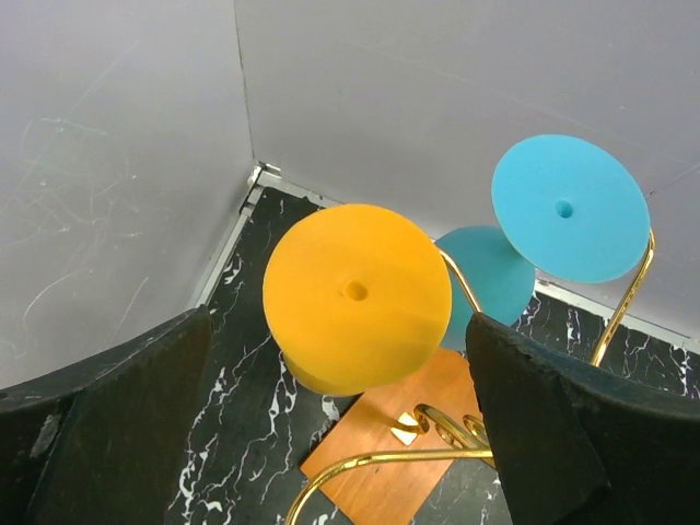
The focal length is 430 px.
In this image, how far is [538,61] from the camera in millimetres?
318

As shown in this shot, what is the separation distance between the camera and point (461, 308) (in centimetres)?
26.9

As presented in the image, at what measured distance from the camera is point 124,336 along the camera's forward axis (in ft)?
1.27

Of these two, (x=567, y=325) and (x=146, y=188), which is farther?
(x=567, y=325)

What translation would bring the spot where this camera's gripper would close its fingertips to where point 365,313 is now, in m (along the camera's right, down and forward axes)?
(0.011, 0.000, 0.019)

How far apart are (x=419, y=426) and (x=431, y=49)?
321mm

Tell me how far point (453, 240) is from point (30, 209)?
0.24 m

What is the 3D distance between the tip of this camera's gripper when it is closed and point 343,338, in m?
0.02

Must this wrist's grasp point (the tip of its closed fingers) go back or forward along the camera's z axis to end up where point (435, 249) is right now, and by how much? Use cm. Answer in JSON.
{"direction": "forward", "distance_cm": 2.6}

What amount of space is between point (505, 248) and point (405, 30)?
7.83 inches

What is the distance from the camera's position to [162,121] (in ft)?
1.03

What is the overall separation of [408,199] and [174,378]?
44.2 centimetres

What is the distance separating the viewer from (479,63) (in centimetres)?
33.6

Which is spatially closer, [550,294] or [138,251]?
[138,251]

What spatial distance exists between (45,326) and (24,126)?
5.20 inches

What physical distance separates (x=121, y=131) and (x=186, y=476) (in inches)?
13.80

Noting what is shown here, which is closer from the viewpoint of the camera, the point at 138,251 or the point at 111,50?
the point at 111,50

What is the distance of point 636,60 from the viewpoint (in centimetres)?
29.5

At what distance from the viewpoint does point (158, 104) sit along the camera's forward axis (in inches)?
11.74

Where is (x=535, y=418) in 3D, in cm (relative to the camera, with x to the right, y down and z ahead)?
(4.3, 3.4, 9.4)

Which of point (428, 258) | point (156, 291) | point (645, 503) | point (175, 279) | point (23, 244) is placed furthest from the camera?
point (175, 279)

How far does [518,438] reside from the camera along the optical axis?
0.10 meters

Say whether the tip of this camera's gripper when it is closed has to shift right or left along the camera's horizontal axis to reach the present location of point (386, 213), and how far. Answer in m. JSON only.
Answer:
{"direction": "right", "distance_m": 0.021}

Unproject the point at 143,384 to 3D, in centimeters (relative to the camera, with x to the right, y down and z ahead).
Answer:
(-4.6, 2.8, 10.0)

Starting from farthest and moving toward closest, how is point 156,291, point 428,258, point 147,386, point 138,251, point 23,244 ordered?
point 156,291, point 138,251, point 23,244, point 428,258, point 147,386

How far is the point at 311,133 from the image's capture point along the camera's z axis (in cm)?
47.9

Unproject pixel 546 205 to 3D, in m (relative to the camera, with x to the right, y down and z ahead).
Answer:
(0.094, -0.028, 0.195)
